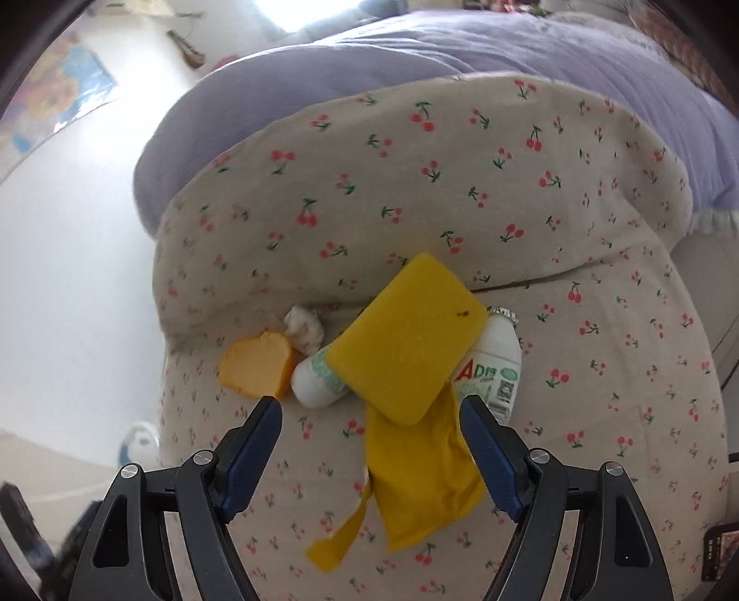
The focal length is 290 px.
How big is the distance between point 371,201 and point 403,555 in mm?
229

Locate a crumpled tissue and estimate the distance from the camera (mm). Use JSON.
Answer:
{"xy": [305, 328], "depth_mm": 225}

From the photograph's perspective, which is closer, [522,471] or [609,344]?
[522,471]

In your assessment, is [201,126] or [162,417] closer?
[201,126]

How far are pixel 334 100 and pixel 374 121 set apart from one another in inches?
1.22

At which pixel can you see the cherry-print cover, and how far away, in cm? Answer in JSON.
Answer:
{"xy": [462, 162], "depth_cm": 13.7}

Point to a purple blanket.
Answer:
(416, 56)

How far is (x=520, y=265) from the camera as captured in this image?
17.9 centimetres

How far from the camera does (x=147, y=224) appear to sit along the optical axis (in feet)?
0.683

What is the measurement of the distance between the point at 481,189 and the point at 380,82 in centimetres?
9.2

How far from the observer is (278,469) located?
20.4 centimetres

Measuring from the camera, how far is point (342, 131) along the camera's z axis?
0.128 m

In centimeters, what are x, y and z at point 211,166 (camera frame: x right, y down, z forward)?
(-10.2, -10.1, 14.1)

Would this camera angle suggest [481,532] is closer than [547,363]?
Yes

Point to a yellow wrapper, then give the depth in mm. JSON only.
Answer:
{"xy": [416, 476], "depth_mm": 133}

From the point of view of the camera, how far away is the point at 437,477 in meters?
0.129

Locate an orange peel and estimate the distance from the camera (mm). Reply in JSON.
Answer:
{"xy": [257, 363], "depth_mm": 228}

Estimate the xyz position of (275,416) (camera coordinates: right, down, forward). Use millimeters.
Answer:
(-37, 35, 102)

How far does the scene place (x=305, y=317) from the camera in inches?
8.68

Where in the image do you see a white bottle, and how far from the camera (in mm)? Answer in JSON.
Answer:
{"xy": [494, 365], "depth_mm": 159}

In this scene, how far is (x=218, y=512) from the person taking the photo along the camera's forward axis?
0.053 metres

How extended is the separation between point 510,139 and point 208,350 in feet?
1.130

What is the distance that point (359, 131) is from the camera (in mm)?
128
